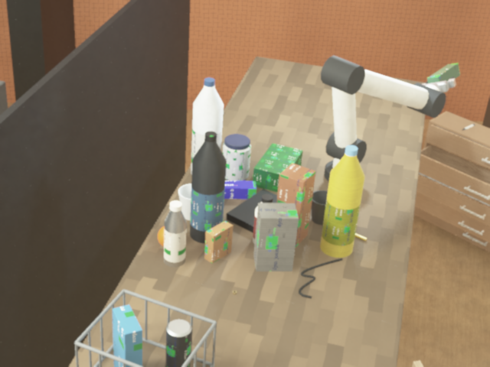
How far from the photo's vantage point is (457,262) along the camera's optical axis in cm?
374.5

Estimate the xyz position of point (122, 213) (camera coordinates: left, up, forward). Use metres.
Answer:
(0.435, -0.107, 2.859)

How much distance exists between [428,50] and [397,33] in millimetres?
220

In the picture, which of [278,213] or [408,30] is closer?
[278,213]

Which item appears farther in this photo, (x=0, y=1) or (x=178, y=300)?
(x=0, y=1)

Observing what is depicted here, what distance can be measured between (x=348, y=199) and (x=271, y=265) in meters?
0.26

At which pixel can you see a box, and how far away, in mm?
[275,165], 2412 mm

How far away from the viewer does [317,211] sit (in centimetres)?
224.8

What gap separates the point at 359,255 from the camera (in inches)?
85.15

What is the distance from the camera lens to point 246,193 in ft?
7.71

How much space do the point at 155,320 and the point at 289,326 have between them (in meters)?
0.32

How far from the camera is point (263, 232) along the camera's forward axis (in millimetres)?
2011

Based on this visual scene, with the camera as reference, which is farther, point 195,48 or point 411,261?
point 195,48

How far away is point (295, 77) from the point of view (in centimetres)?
311.7

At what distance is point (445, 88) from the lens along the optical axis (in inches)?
103.60

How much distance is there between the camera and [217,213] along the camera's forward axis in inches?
83.61

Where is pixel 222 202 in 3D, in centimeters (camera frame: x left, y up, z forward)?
(5.9, -5.1, 212.4)

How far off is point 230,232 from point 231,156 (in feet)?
1.18
